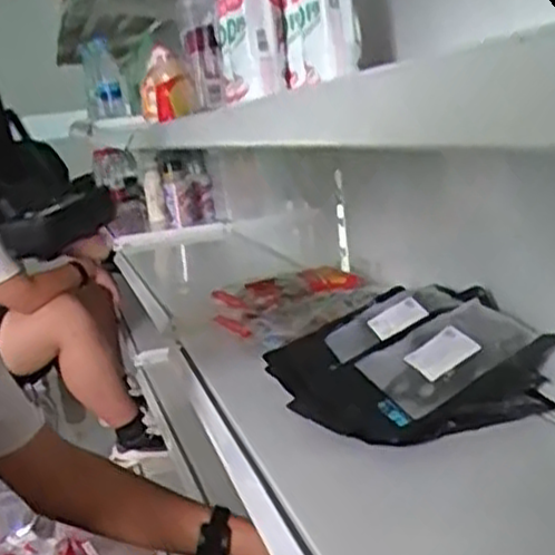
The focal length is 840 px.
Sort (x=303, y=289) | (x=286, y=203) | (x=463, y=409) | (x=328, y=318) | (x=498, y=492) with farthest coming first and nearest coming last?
(x=286, y=203) > (x=303, y=289) > (x=328, y=318) > (x=463, y=409) > (x=498, y=492)

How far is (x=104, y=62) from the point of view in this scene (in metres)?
2.19

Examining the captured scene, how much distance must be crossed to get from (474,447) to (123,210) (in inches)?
78.16

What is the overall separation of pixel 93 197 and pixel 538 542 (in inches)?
17.08

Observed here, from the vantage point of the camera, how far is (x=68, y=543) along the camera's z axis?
2.02m

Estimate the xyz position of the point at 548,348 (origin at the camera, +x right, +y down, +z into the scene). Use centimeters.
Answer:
(26.0, 6.8, 79.3)

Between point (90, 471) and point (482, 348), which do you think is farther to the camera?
point (90, 471)

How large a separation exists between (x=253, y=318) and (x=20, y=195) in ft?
2.05

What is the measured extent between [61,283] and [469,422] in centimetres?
168.2

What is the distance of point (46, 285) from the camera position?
2241 mm

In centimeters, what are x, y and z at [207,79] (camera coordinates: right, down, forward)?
(-9.0, -25.7, 112.5)

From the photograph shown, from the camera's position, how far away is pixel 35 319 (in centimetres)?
212.3

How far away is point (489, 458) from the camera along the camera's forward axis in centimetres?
69.1

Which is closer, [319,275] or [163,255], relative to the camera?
[319,275]

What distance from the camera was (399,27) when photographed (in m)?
1.10

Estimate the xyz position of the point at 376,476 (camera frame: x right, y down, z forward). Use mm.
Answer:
(84, 170, 705)

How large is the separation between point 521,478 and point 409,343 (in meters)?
0.23

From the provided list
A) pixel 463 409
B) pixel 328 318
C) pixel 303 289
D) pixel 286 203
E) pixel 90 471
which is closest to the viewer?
pixel 463 409

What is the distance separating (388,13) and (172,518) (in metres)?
0.68

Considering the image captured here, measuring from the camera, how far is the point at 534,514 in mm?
638

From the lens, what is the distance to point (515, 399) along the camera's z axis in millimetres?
806

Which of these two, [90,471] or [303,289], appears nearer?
[90,471]

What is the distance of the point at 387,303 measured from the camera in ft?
3.24
